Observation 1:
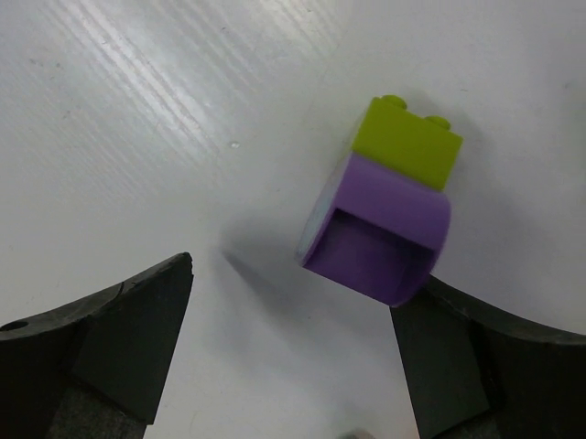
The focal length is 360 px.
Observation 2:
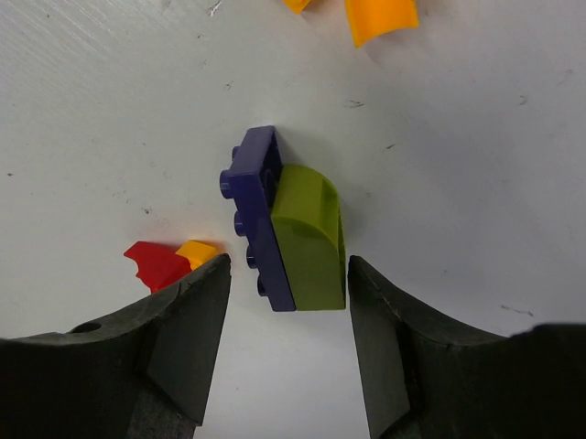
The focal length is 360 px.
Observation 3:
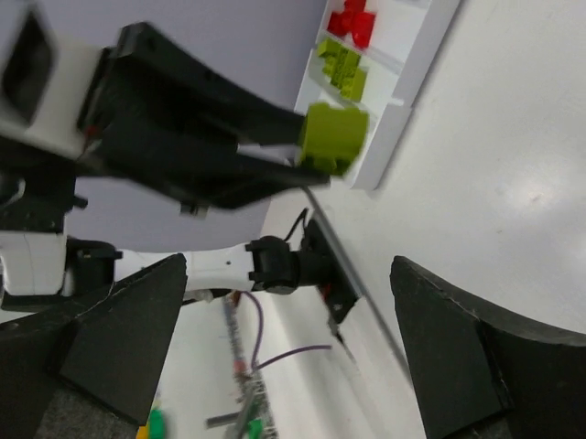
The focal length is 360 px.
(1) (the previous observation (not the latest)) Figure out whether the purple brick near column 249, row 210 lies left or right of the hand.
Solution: left
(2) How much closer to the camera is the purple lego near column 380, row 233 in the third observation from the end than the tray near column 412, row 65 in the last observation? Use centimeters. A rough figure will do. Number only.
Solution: 32
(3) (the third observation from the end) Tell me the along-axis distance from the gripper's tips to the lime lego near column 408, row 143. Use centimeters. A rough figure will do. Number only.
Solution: 1
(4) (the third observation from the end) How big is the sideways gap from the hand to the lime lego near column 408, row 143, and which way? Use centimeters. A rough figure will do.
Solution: 4 right
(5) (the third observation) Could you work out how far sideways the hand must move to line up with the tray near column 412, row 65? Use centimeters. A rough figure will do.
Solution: 14 right
